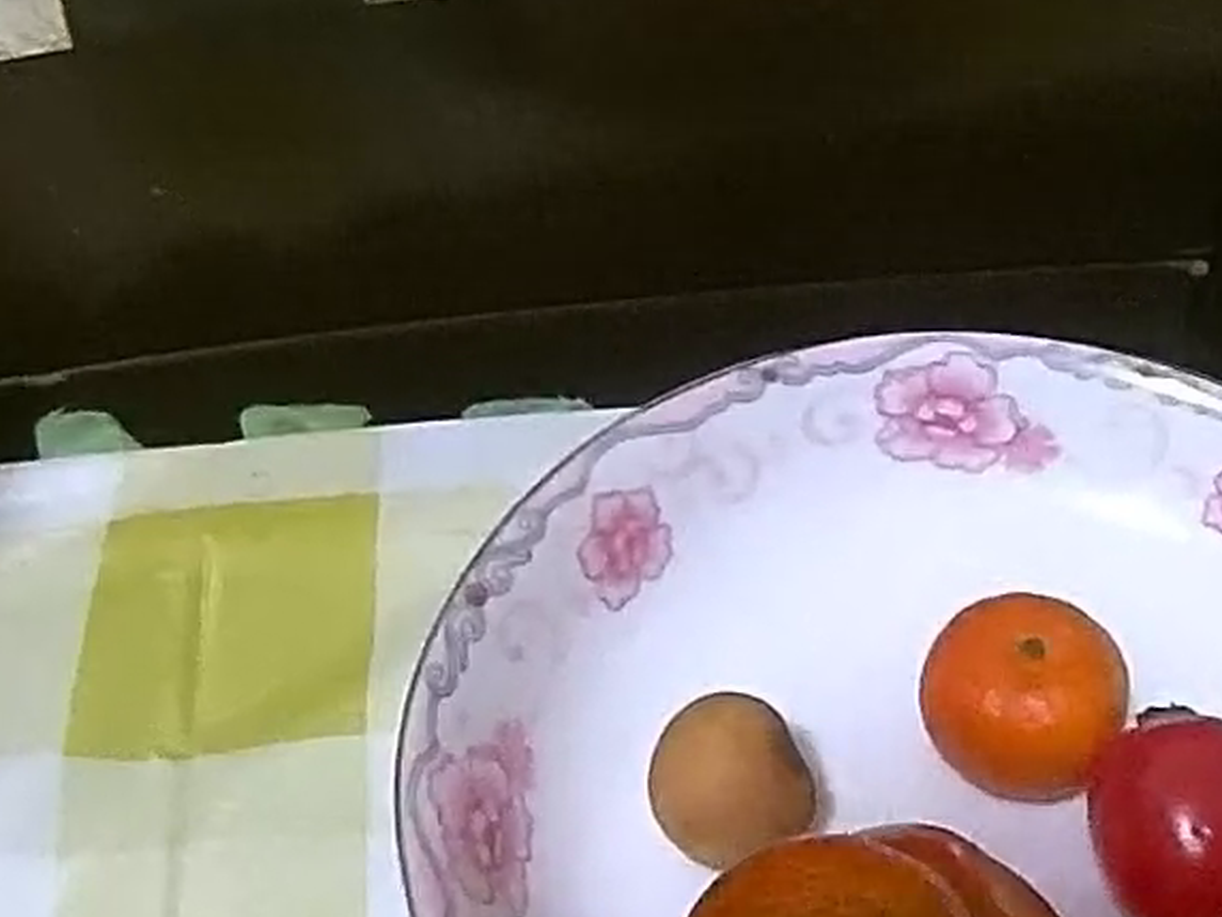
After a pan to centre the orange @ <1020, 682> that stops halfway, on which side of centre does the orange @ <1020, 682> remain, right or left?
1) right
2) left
1

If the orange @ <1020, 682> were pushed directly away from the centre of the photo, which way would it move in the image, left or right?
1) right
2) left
1

